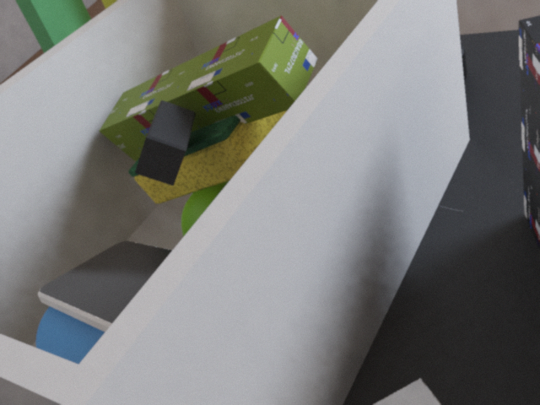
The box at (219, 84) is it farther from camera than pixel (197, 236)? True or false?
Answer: True.
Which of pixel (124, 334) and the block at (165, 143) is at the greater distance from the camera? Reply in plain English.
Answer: The block at (165, 143) lies farther out.
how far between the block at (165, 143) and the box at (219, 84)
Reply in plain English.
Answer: It comes to 5.6cm.
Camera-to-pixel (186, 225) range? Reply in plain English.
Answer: Depth: 44.5cm.
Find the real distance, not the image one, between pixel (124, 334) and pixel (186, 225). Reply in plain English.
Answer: That's roughly 23.9cm.
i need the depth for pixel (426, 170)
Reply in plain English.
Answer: It's about 43.3cm away.
